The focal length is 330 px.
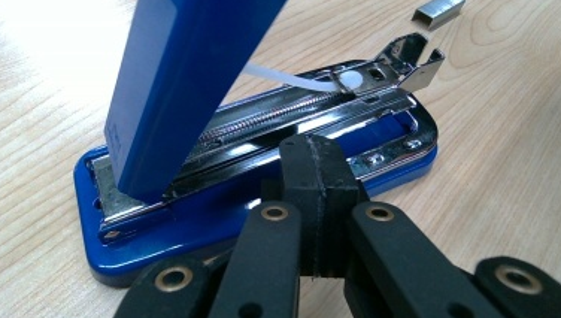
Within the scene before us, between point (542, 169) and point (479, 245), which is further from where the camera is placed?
point (542, 169)

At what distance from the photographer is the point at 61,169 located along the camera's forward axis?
120 mm

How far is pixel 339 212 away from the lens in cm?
6.9

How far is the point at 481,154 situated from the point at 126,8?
7.74 inches

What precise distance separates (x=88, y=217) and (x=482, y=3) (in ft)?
0.830

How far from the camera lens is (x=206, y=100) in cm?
7.0

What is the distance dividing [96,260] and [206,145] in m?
0.046

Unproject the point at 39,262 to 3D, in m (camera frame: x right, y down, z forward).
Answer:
(-0.077, 0.033, 0.101)

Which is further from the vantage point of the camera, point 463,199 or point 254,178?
point 463,199

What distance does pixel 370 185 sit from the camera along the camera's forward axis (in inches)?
4.63

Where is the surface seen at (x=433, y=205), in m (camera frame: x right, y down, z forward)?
(0.059, 0.018, 0.126)

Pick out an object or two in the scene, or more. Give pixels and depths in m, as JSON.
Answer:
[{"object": "metal staple rail", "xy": [309, 117], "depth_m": 0.110}]

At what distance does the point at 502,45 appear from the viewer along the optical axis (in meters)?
0.188

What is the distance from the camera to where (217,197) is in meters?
0.103

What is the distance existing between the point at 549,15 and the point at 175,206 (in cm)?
25.6

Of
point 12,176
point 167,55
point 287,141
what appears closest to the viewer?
point 167,55

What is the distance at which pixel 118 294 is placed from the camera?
0.321ft

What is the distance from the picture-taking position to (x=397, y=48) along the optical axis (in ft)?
0.381
